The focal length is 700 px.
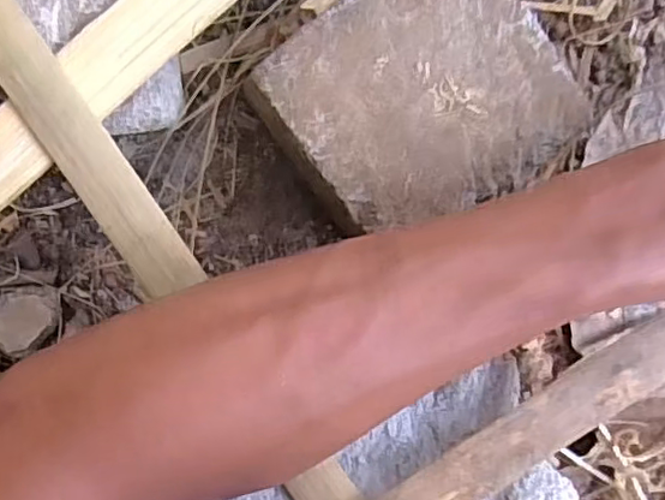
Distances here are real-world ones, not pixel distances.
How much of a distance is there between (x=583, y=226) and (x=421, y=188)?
64 mm

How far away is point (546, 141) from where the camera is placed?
0.302 m

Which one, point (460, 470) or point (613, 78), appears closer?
point (460, 470)

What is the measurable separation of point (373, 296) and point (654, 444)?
0.223 m

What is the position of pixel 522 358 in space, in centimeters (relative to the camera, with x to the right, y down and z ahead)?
(8.7, 5.4, 35.9)

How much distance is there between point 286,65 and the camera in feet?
0.913

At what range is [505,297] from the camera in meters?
0.243

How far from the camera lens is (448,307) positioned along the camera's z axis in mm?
239

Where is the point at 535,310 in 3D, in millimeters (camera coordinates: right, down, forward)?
(63, 21, 246)

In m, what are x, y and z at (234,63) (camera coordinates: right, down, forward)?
(-0.046, -0.083, 0.320)

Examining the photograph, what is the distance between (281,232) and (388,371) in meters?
0.131

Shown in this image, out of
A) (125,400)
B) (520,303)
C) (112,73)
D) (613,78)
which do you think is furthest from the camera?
(613,78)

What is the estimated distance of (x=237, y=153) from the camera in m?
0.339

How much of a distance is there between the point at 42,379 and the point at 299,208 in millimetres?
164

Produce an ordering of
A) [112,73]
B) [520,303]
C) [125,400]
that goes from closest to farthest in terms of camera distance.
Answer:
1. [125,400]
2. [520,303]
3. [112,73]

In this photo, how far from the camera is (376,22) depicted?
0.930ft

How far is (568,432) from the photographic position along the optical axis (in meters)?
0.289

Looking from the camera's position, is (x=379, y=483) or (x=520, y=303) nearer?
(x=520, y=303)

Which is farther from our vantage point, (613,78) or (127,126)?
(613,78)

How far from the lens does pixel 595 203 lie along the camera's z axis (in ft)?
0.849

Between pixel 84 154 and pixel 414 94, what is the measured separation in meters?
0.131

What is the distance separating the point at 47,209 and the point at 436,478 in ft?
0.712

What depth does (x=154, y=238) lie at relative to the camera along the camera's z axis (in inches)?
10.78
